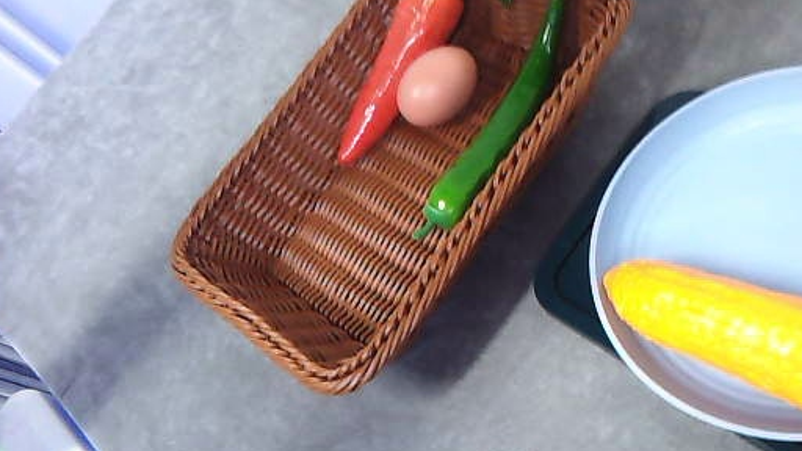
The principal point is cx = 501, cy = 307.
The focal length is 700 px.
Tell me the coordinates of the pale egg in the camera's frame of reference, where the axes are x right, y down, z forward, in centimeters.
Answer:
(-4.1, -14.5, 45.4)
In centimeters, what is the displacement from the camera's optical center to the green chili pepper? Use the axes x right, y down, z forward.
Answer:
(-2.3, -7.5, 41.7)
